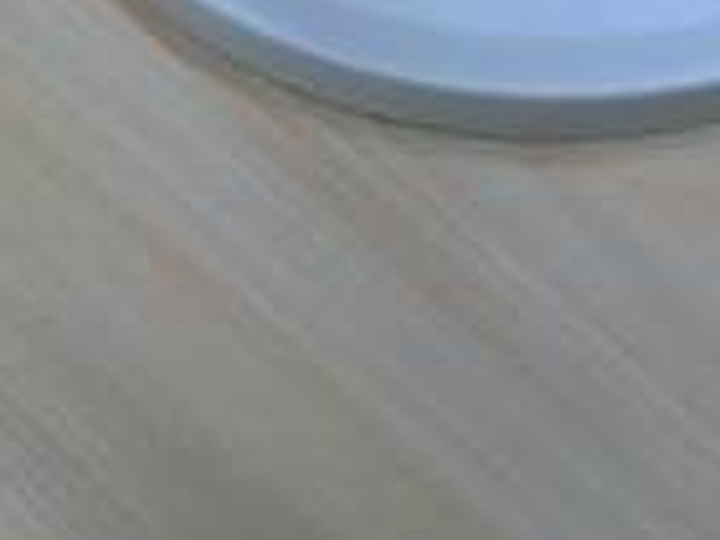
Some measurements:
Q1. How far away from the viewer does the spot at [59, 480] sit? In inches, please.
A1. 6.9 in.

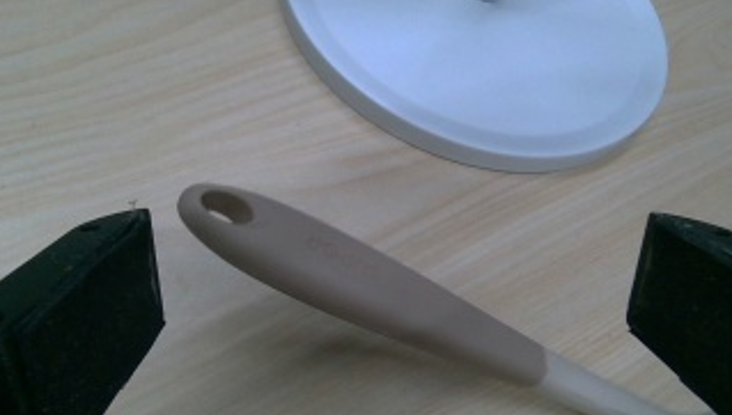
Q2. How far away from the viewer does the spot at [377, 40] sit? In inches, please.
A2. 9.1 in.

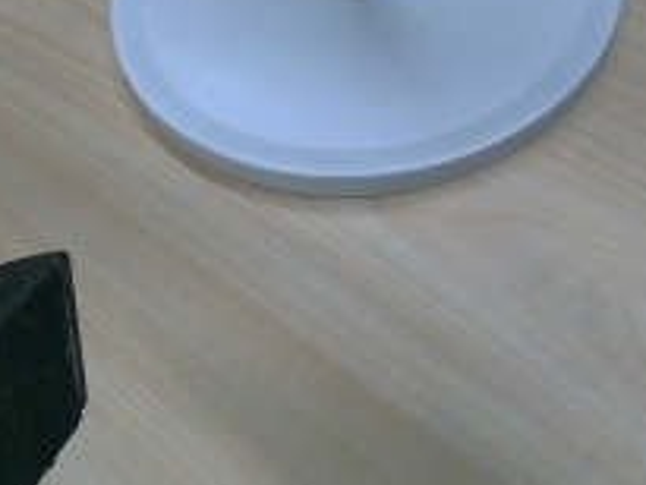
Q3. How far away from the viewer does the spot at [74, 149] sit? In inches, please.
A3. 10.5 in.

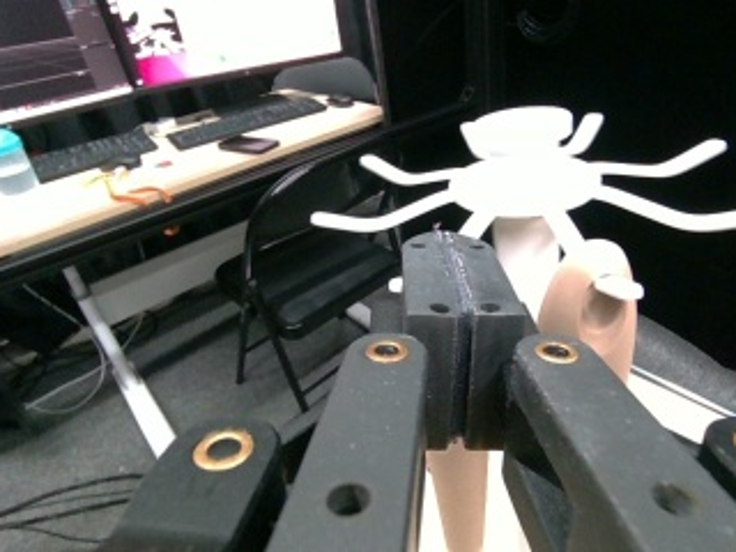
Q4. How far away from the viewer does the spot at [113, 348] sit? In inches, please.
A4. 63.2 in.

